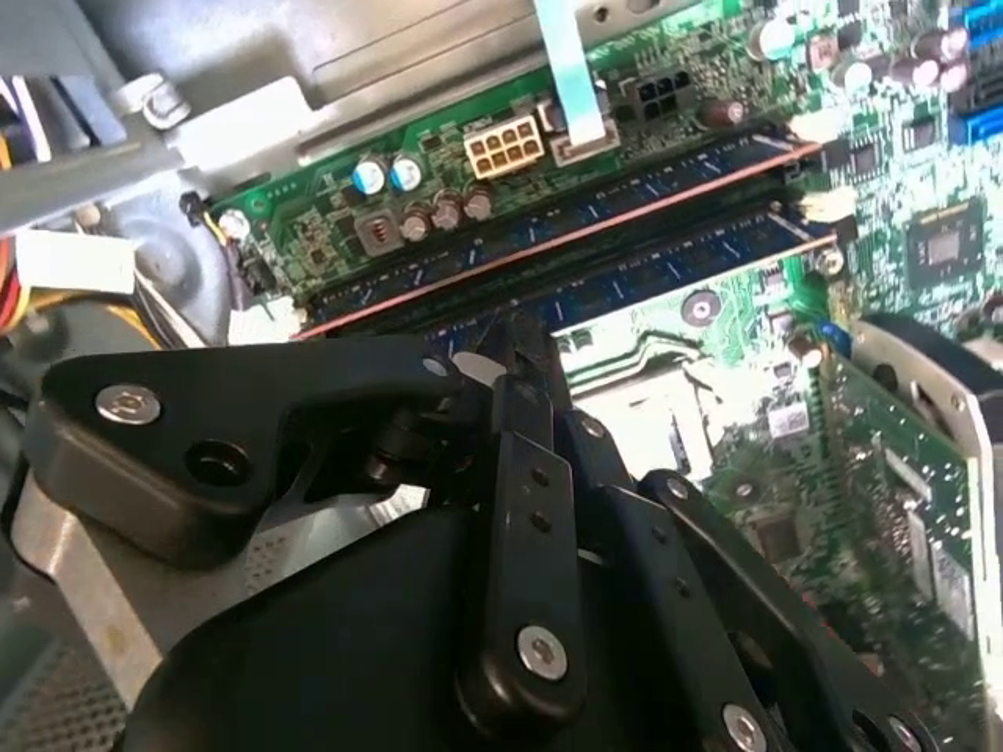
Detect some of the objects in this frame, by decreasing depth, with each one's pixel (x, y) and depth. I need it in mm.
green computer motherboard: [859, 502]; 204 mm
white cable connector: [278, 320]; 191 mm
green expansion card: [908, 492]; 165 mm
blue RAM module: [654, 270]; 164 mm
white cable connector: [837, 204]; 158 mm
blue RAM module: [729, 160]; 149 mm
white cable connector: [825, 126]; 148 mm
light blue ribbon cable: [561, 36]; 141 mm

